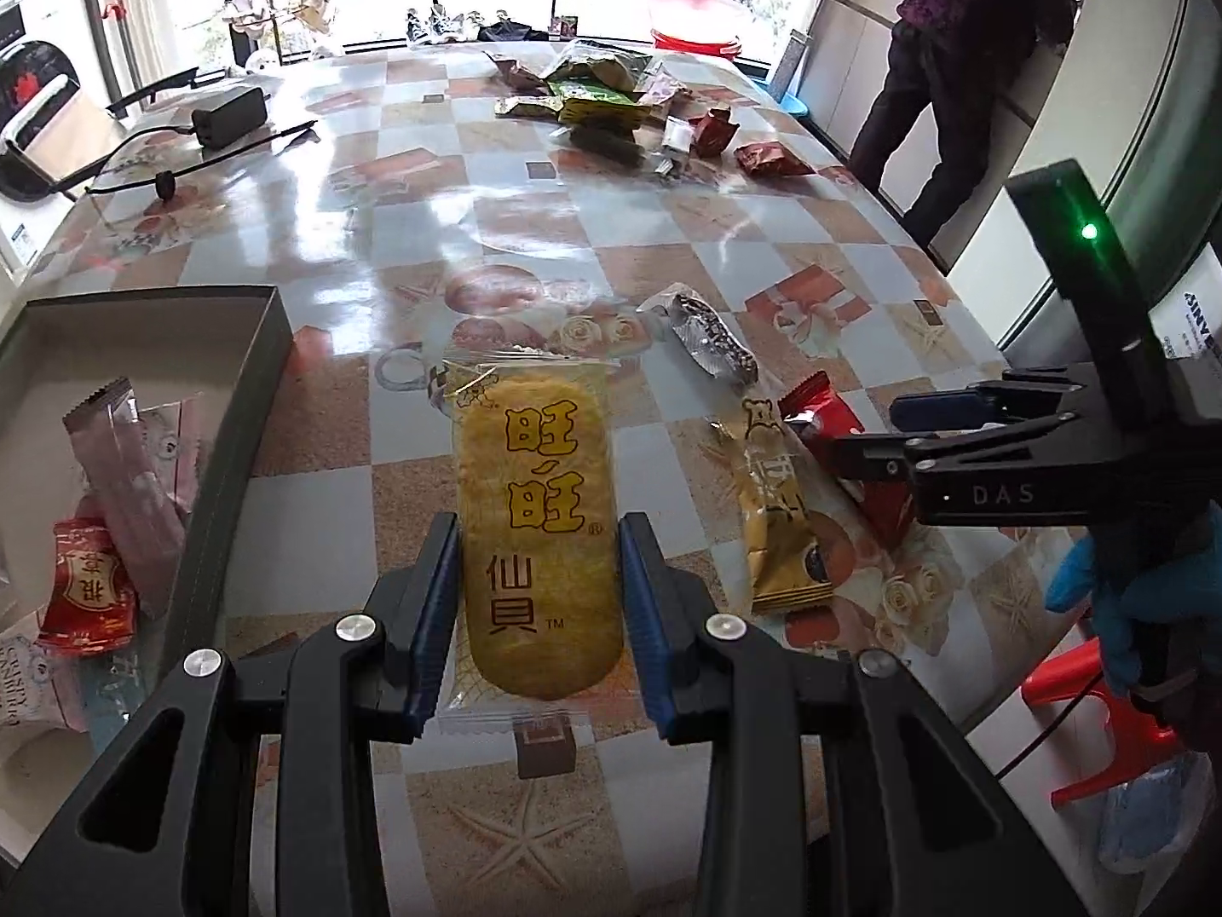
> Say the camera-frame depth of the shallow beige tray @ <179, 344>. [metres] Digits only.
0.231
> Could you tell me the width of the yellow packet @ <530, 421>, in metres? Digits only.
0.035
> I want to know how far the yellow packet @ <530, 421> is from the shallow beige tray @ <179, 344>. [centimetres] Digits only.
22.0
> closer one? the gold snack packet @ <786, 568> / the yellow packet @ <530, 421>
yellow packet
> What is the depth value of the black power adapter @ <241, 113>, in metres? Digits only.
0.374
